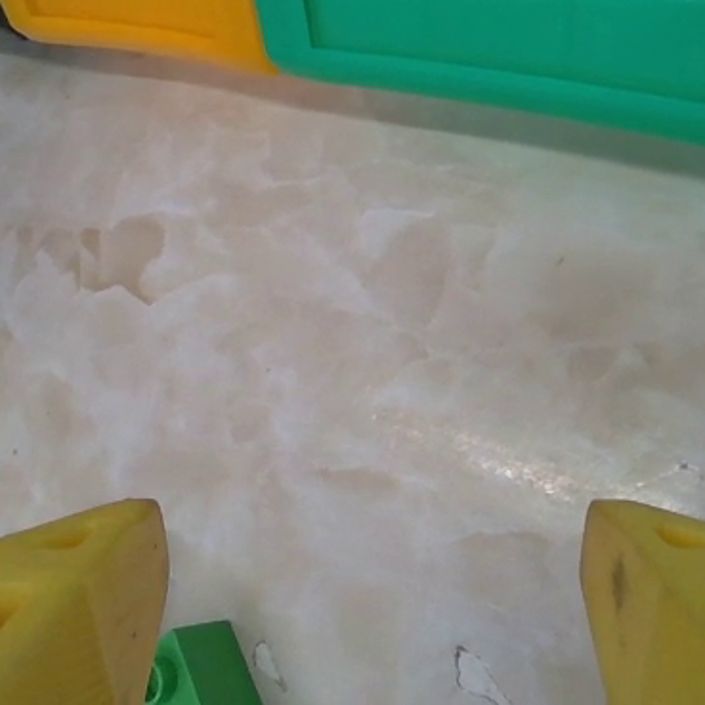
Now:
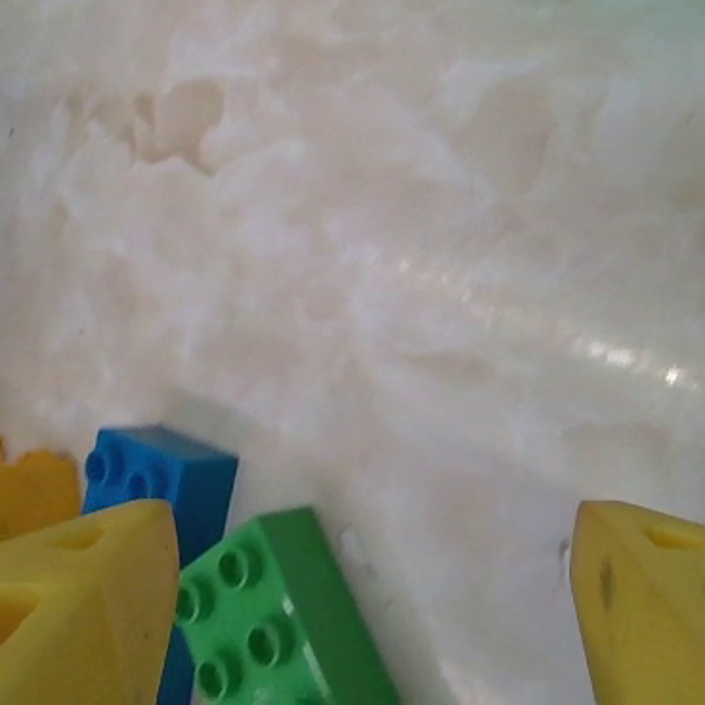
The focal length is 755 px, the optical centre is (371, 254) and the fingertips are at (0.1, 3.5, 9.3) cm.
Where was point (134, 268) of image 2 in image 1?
[72, 389]
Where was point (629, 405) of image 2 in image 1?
[514, 515]
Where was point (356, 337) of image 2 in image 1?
[276, 454]
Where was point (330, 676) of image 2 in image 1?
out of view
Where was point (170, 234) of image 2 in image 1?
[109, 357]
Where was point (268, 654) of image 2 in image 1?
out of view
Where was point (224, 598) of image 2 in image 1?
out of view
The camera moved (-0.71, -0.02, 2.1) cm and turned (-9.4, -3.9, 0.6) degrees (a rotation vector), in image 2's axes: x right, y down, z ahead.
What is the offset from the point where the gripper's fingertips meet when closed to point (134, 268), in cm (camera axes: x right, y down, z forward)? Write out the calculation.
Same point in image 1: (72, 389)
Lens distortion: small
Without the rotation = (72, 389) rotated by (9.4, 3.9, -0.6) degrees = (135, 265)
Disparity in y = 265 − 268 = -3 px, too small to triangulate
Estimated depth ≈ 22.2 cm
Right of the camera = (x − centre x) × depth / focal length = (134 − 371) × 22.2 / 755 = -7.0 cm
Down from the camera = (y − centre y) × depth / focal length = (268 − 254) × 22.2 / 755 = 0.4 cm
Offset = (right, down, depth) − fingertips = (-7.0, 0.4, 22.2) − (0.1, 3.5, 9.3) = (-7.1, -3.1, 12.9) cm
Would closing now pinch that exact spot? no
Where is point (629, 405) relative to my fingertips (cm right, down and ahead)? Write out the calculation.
Same point in image 1: (514, 515)
Lens distortion: small
Without the rotation = (514, 515) rotated by (9.4, 3.9, -0.6) degrees = (563, 384)
Disparity in x = 563 − 629 = -66 px
Pixels from centre = 563 − 371 = 192 px
Depth = (focal length × move right − pixels from centre × move ahead) / disparity = (755 × (-0.71) − 192 × 2.1) / (-66) = (-536.05 − 403.2) / (-66) = -939.25 / (-66) = 14.2 cm
Right of the camera = (x − centre x) × depth / focal length = (629 − 371) × 14.2 / 755 = 4.9 cm
Down from the camera = (y − centre y) × depth / focal length = (405 − 254) × 14.2 / 755 = 2.8 cm
Offset = (right, down, depth) − fingertips = (4.9, 2.8, 14.2) − (0.1, 3.5, 9.3) = (4.8, -0.7, 4.9) cm
Would closing now pinch that exact spot? no
